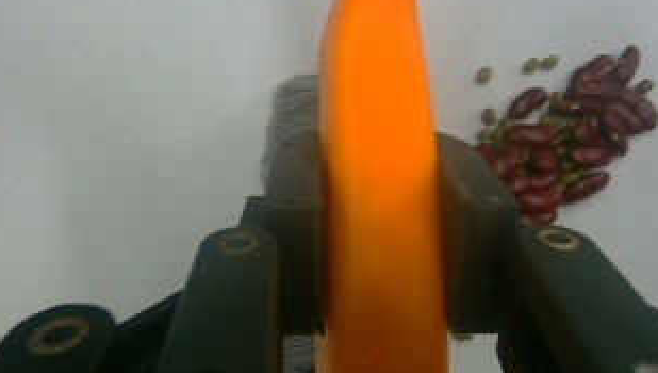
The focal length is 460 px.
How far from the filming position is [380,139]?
0.086 m

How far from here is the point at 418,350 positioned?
8.2 centimetres

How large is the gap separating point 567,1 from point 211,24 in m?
0.131

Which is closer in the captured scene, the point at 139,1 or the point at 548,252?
the point at 548,252

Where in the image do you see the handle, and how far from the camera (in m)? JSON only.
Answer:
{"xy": [380, 186], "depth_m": 0.085}

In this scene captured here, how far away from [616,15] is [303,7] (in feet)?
0.374

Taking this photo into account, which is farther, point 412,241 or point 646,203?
point 646,203

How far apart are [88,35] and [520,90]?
6.18 inches

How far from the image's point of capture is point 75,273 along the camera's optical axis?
0.488 ft

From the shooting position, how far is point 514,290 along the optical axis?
0.073 metres

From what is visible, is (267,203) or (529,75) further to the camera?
(529,75)

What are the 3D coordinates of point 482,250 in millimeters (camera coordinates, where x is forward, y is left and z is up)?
(77, -26, -11)

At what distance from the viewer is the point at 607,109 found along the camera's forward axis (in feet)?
0.502

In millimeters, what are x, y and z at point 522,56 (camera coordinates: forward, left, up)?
(161, -69, 46)

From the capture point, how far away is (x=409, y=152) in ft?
0.282

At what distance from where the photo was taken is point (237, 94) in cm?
16.2

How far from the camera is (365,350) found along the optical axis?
81 mm

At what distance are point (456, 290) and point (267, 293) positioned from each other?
0.117 feet
